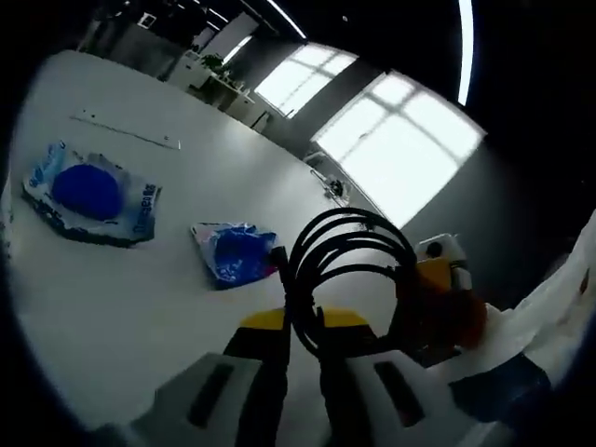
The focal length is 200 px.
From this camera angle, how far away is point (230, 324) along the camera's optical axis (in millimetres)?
193

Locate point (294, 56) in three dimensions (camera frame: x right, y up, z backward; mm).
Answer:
(-206, 3616, -3160)

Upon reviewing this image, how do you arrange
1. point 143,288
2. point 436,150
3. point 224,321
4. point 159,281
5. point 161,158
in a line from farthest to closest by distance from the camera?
point 436,150 > point 161,158 > point 224,321 > point 159,281 > point 143,288

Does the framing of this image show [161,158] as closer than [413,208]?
Yes

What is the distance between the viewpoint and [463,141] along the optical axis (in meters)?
1.638

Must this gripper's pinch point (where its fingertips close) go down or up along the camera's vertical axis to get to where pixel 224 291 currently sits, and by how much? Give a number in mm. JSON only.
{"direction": "down", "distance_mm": 37}

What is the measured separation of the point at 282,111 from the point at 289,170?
273.9 cm

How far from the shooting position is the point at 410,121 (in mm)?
2018

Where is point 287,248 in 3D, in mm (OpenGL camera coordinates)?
(-36, -56, -416)

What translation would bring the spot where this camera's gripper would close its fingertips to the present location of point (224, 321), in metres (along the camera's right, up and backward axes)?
(-0.088, -0.064, -0.066)

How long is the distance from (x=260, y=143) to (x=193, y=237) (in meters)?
0.803

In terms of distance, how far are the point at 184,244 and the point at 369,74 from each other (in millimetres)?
3317

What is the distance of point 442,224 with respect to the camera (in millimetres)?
1737

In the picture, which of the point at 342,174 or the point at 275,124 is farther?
the point at 275,124

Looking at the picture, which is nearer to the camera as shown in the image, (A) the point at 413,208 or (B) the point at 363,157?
(A) the point at 413,208

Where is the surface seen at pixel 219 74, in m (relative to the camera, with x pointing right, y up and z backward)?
(-1.404, 2.428, -2.347)

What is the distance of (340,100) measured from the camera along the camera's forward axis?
2483 mm

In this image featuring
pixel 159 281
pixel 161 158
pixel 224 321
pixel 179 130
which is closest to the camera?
pixel 159 281

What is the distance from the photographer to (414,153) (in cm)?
198.8

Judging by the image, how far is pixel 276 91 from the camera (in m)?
3.237

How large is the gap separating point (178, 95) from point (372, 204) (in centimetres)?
213.4

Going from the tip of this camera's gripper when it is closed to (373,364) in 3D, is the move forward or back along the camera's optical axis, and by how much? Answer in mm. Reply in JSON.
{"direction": "back", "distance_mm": 74}

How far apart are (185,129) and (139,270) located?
0.449 meters

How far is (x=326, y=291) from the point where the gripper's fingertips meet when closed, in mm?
300

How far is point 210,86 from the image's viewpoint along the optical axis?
299.0cm

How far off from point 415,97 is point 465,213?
1671mm

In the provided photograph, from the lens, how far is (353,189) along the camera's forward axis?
2.319m
